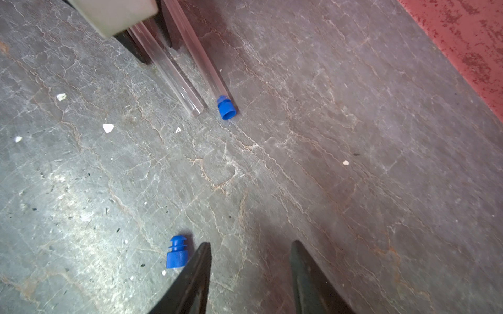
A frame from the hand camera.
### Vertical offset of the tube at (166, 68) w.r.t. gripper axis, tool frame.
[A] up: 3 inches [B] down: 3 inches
[A]

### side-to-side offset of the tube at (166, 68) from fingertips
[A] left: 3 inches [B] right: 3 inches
[A]

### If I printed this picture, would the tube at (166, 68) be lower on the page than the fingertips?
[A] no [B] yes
[A]

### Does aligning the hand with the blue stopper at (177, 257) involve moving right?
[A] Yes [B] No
[B]

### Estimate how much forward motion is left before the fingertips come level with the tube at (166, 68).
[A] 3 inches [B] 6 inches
[B]

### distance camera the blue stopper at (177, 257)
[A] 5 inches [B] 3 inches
[A]

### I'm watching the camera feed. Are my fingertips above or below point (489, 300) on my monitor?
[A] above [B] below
[A]

